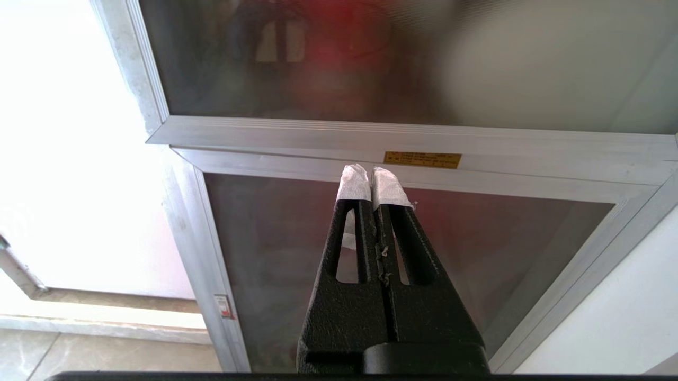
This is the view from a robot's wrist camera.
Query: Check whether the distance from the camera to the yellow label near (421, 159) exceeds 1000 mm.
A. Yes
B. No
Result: B.
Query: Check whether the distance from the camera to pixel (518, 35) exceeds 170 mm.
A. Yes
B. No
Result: A.
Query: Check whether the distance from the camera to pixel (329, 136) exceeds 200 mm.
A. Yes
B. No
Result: A.
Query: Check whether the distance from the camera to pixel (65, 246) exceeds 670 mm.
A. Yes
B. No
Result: A.
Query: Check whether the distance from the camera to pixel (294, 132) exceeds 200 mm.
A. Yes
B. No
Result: A.
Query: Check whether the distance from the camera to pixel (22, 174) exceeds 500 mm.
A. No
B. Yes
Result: B.
